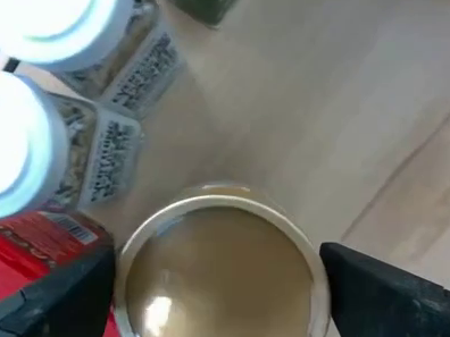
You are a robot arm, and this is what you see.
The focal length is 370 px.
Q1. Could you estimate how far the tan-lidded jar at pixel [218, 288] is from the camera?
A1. 0.093 meters

